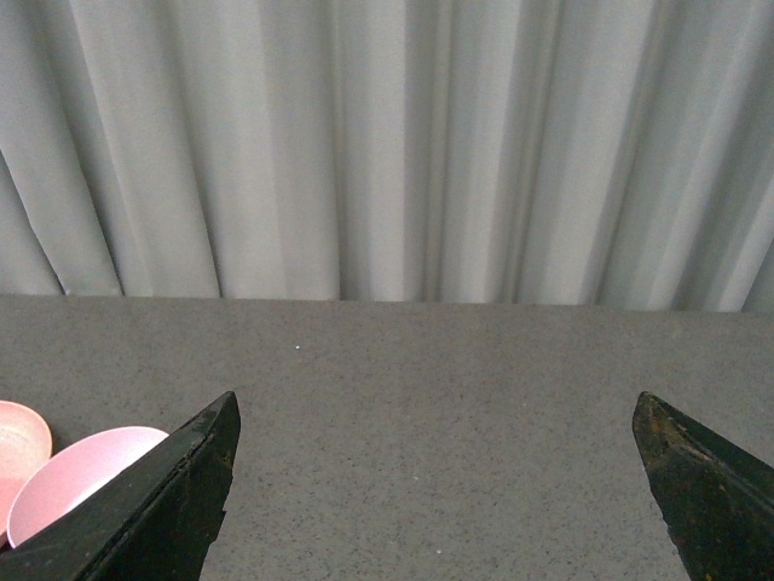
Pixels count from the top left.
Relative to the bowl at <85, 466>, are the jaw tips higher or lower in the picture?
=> higher
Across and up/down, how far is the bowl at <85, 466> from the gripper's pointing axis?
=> 10.4 in to the left and 10.1 in down
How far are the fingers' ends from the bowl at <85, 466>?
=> 16.5 in
